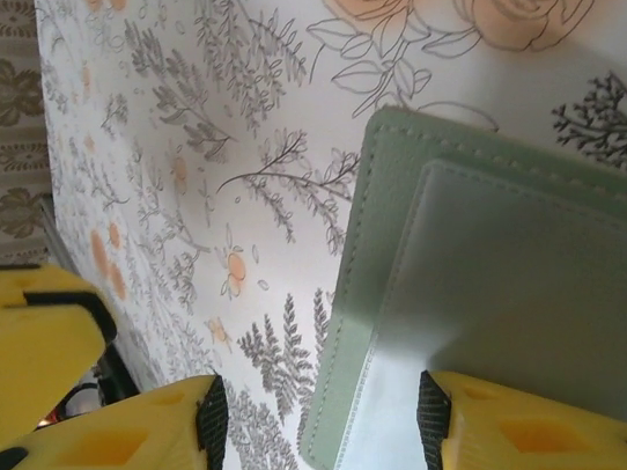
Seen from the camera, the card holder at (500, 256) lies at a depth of 8.9 cm.
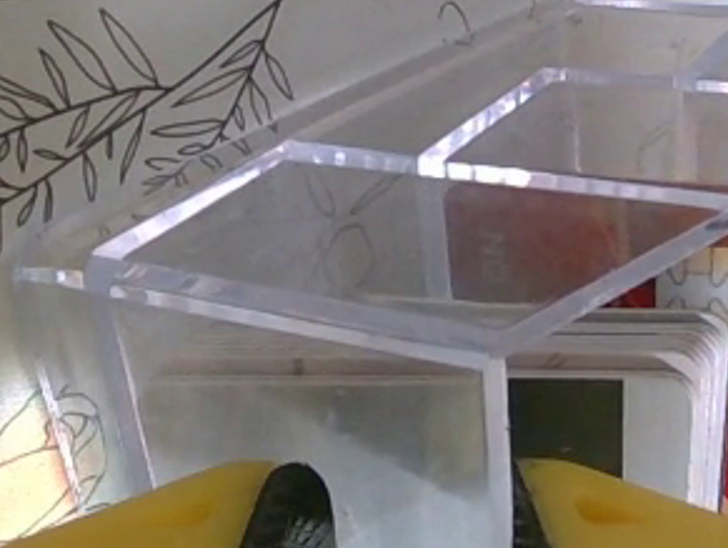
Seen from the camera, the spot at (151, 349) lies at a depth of 9.3 cm.
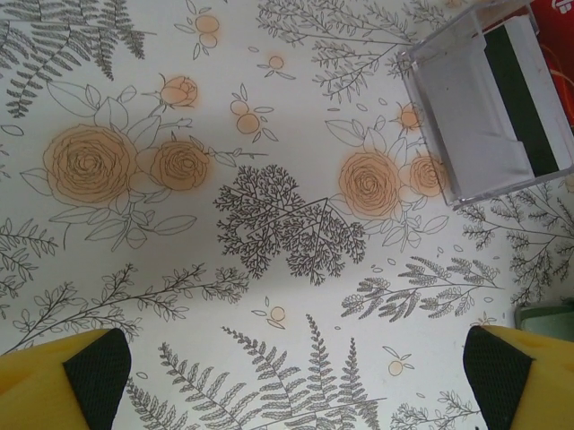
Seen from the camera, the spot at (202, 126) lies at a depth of 18.3 cm.
